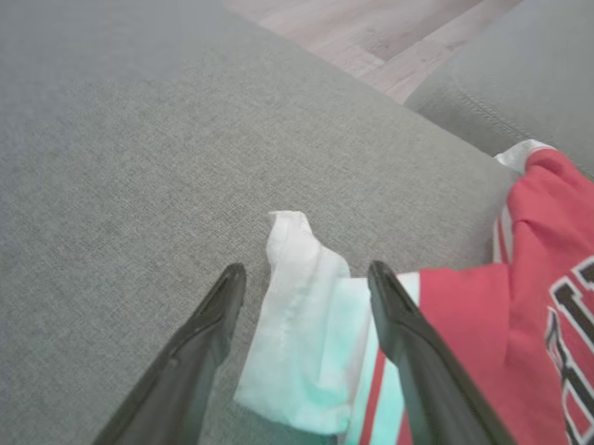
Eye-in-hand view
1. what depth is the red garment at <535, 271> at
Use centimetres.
The camera sees the red garment at <535, 271> at a depth of 15.0 cm.
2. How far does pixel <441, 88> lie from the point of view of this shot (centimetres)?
In camera coordinates, pixel <441, 88> has a depth of 41.2 cm.
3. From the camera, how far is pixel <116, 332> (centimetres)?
Pixel <116, 332> appears at a camera distance of 13.4 cm.
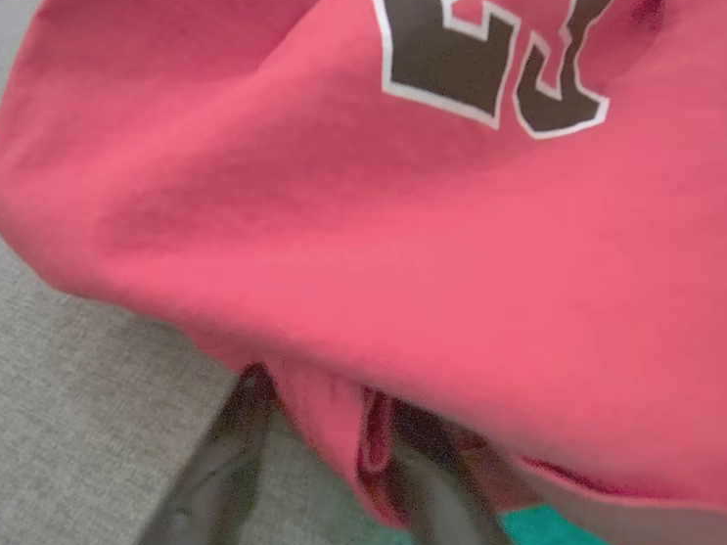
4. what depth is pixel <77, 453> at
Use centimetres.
The camera sees pixel <77, 453> at a depth of 10.2 cm.
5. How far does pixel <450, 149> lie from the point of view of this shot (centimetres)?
In camera coordinates, pixel <450, 149> has a depth of 14.6 cm.
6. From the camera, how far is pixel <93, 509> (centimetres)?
Pixel <93, 509> appears at a camera distance of 9.4 cm.
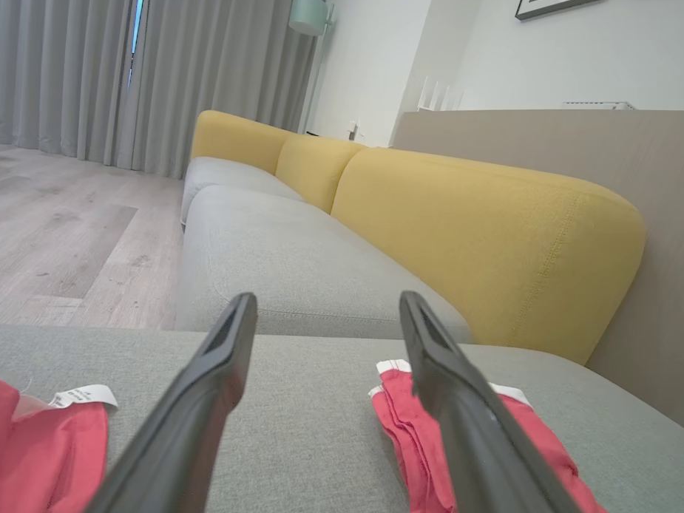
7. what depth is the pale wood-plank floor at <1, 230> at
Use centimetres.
The camera sees the pale wood-plank floor at <1, 230> at a depth of 127.3 cm.
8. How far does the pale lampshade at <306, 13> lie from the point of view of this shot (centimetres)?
In camera coordinates, the pale lampshade at <306, 13> has a depth of 279.2 cm.
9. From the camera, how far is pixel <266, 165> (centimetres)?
Pixel <266, 165> appears at a camera distance of 266.0 cm.
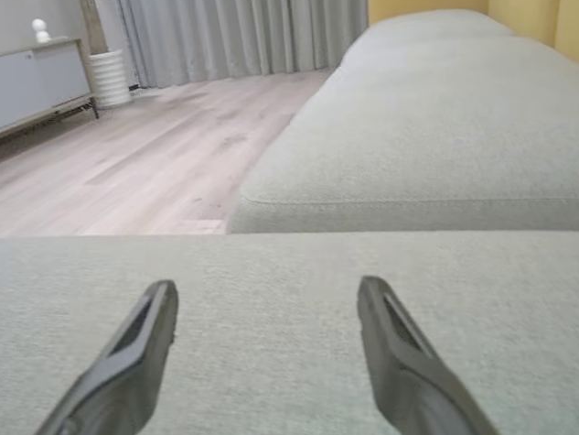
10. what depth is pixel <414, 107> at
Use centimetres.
The camera sees pixel <414, 107> at a depth of 66.2 cm.
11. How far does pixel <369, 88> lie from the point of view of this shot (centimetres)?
In camera coordinates, pixel <369, 88> has a depth of 83.5 cm.
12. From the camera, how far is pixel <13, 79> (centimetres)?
Pixel <13, 79> appears at a camera distance of 224.5 cm.
